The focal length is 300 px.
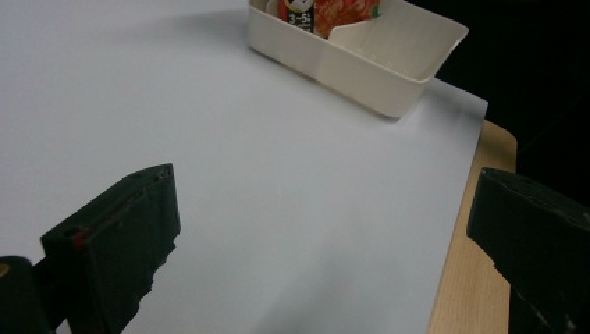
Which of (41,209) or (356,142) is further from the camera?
(356,142)

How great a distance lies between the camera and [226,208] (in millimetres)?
193

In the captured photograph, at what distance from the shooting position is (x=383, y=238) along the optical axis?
0.207 metres

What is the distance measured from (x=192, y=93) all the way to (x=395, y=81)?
0.194m

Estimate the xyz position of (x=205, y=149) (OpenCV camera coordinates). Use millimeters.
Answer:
(-68, -13, 227)

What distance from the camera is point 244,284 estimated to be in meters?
0.160

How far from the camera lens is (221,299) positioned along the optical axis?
15.1cm

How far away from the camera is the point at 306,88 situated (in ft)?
1.114

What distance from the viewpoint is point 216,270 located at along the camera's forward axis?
161 millimetres

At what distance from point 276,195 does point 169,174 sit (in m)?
0.131

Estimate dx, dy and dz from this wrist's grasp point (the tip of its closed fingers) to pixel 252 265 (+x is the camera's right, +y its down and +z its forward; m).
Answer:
(-0.033, 0.047, 0.055)

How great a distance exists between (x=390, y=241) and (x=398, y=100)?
0.161 metres

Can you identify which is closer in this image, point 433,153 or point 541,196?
point 541,196

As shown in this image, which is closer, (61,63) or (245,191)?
(245,191)

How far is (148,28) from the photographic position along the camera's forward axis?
0.353m

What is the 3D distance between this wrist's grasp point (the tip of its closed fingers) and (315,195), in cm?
10.9

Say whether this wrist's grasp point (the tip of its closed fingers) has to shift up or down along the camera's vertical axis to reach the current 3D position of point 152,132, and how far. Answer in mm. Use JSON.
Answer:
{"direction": "up", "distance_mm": 33}

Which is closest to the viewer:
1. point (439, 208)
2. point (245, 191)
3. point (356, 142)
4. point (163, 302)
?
point (163, 302)

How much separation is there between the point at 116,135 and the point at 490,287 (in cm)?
29.0

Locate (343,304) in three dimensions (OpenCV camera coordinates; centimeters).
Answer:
(2.6, 7.5, 16.5)

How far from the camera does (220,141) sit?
0.239m

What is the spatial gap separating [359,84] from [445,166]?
12.0 cm

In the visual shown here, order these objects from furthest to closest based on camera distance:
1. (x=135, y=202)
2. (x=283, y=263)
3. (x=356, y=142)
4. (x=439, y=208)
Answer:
(x=356, y=142) → (x=439, y=208) → (x=283, y=263) → (x=135, y=202)

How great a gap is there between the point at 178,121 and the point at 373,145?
0.176 meters

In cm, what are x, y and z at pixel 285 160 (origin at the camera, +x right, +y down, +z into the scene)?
(-0.7, -0.5, 24.2)

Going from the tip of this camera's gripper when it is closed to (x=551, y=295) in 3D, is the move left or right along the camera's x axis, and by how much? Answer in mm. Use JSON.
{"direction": "right", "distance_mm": 45}

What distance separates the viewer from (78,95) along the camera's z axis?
236 mm
